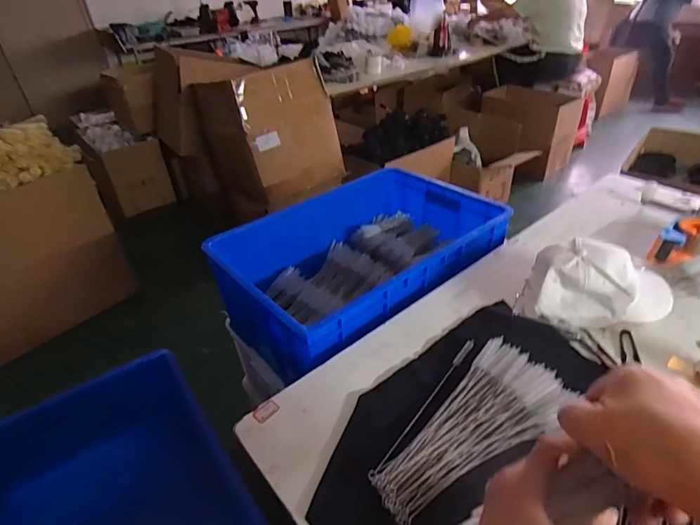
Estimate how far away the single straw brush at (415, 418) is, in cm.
61.1
